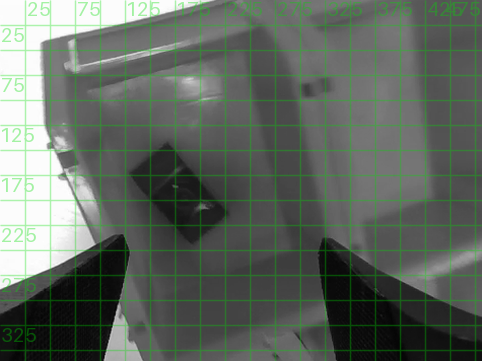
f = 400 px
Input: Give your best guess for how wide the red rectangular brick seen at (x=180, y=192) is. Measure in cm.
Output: 3.1
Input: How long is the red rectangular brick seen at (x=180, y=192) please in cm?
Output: 5.8
